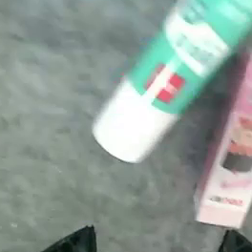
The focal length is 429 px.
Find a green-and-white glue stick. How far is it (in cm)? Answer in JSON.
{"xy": [201, 32], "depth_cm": 11.4}
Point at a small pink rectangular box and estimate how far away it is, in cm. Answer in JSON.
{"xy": [251, 137], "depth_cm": 13.3}
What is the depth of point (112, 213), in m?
0.172
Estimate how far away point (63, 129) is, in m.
0.155
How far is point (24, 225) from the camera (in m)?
0.181
